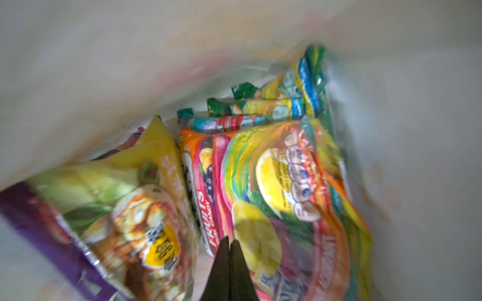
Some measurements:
[request] Turn this photo 90° to the right: does the yellow-green packet located at (125, 198) end up above or below the teal-red packet located at (224, 123)?
[reply] above
[request] Does nudging the lemon-print packet located at (274, 182) toward the left edge of the picture mean closing in on the purple packet located at (31, 219) sideways?
[reply] yes
[request] With x increasing rightward in the image, would sorting the list [the purple packet located at (31, 219), the yellow-green packet located at (125, 198)] by ascending x leave it unchanged?
[reply] yes
